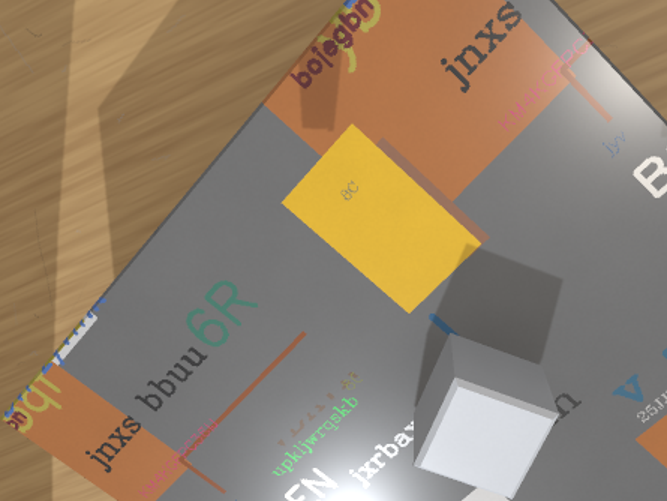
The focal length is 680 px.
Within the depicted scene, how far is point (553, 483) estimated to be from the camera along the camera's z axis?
0.18 meters

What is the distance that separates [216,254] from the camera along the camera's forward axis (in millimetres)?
166

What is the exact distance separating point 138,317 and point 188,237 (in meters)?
0.03

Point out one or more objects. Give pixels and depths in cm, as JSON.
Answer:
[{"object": "cube", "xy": [483, 416], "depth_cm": 14.5}, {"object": "box", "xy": [418, 239], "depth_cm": 15.9}]

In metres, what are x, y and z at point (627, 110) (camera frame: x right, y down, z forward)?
(0.064, -0.030, 0.145)

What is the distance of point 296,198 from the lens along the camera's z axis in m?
0.16

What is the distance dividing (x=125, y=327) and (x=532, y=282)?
0.10 metres

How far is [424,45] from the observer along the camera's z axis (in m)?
0.15

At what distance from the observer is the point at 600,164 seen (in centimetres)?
14.9

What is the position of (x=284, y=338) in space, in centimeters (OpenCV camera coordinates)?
(-1.2, 2.2, 17.2)

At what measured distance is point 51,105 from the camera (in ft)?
0.79

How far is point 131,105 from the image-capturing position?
237 mm

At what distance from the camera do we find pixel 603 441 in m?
0.17

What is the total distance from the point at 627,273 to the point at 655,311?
12mm

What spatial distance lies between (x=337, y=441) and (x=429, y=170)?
0.08m
